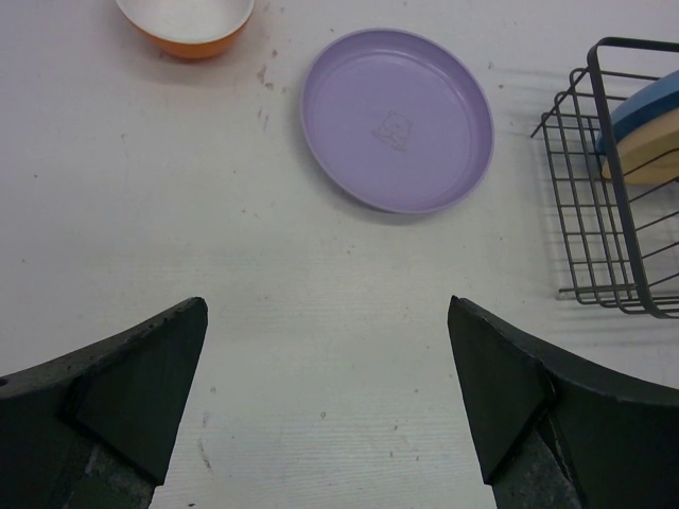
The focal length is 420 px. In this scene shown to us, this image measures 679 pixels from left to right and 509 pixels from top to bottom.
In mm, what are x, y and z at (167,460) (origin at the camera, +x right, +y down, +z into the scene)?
(-51, 58, 117)

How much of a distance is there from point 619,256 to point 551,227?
86 millimetres

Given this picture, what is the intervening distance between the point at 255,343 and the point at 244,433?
0.07m

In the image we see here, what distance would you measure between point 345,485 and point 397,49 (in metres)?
0.42

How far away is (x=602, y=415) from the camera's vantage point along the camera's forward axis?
0.218 ft

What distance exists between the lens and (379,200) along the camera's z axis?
0.39 meters

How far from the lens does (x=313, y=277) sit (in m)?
0.37

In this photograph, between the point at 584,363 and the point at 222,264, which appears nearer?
the point at 584,363

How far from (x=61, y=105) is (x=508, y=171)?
433 millimetres

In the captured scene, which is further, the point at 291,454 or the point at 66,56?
the point at 66,56

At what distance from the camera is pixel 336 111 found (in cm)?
40.7

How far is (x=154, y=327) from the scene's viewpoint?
4.35 inches

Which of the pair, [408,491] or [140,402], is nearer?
[140,402]

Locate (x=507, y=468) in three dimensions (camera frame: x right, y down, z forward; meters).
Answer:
(0.040, 0.052, 0.102)

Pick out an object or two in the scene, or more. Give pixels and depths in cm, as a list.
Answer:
- lilac plate (397, 117): 42.1 cm
- bowl (186, 27): 39.5 cm

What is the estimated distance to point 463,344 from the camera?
0.13 meters

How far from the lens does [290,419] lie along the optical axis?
0.34 meters

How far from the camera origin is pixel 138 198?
352 mm
